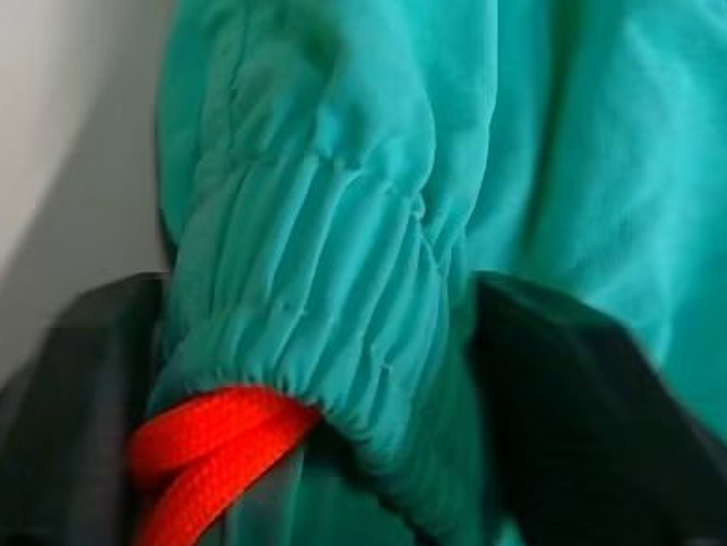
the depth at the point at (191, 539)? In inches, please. 2.7 in
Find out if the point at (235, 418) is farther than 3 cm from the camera yes
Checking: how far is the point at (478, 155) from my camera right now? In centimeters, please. 10.4 cm
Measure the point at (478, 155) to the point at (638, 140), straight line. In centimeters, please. 3.4 cm
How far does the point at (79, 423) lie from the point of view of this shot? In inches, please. 2.4 in
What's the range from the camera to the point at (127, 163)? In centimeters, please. 9.1 cm
